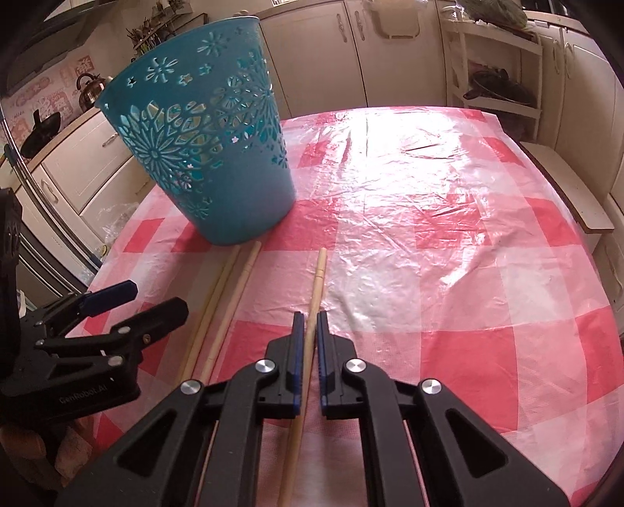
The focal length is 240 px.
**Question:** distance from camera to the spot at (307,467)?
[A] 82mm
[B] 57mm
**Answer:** A

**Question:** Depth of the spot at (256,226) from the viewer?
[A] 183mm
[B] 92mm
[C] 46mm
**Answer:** A

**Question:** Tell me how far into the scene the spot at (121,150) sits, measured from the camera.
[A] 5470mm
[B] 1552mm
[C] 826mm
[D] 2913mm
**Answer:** C

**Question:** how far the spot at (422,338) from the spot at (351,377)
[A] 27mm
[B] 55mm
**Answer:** B

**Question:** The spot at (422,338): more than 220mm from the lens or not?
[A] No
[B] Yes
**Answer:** A

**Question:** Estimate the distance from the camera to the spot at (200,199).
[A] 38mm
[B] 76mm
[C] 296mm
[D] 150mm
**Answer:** D

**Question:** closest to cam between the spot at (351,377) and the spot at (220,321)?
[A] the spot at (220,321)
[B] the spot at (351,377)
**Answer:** B

